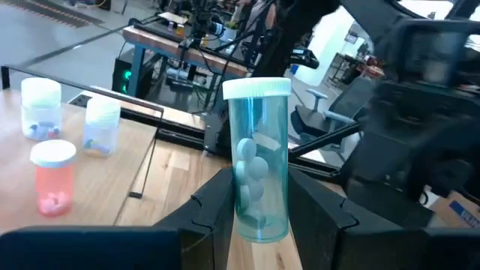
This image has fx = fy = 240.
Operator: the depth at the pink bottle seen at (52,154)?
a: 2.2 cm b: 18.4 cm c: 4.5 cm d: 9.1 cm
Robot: b
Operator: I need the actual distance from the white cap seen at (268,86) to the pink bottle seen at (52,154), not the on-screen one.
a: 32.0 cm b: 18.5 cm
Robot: b
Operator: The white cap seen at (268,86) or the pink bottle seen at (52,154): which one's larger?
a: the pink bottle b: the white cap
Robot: a
